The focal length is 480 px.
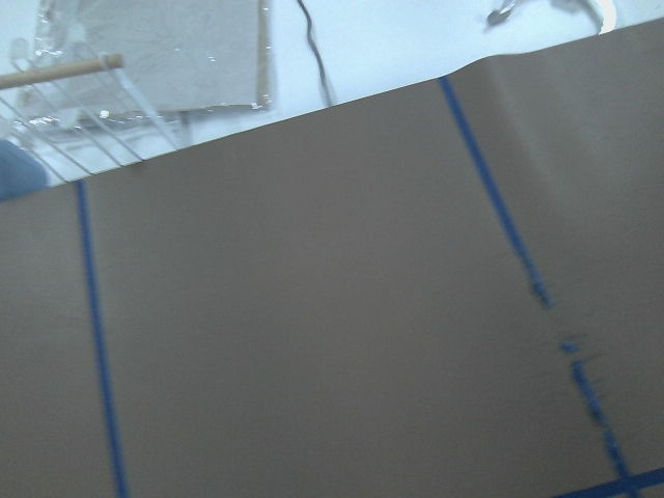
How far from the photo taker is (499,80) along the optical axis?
1.441ft

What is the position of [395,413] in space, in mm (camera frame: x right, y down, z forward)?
(49, 125, 373)

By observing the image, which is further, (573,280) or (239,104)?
(239,104)

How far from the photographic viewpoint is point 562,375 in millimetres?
359

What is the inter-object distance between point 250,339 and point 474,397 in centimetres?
18.5

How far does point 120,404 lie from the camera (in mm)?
415

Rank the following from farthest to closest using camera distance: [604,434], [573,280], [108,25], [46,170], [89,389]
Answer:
[108,25] > [46,170] > [89,389] > [573,280] > [604,434]

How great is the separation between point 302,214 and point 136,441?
0.781 feet

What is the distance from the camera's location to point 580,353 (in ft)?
1.185

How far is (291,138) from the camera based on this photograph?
0.445 meters

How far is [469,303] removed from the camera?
0.384 m

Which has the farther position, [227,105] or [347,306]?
[227,105]

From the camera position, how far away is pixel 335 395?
0.384 metres

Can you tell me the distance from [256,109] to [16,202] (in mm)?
266

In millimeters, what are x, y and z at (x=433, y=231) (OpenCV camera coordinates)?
(84, -17, 403)

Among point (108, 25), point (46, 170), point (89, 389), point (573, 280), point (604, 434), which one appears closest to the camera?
point (604, 434)

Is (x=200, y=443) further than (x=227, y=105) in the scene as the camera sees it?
No

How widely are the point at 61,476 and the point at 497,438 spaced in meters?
0.356

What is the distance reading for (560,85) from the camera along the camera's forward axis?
43.0 cm

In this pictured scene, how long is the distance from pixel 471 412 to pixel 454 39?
37.9cm

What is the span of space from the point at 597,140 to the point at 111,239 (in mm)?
439

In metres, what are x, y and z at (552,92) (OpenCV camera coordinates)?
(0.196, -0.142, 0.430)

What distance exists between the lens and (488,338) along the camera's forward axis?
1.230ft
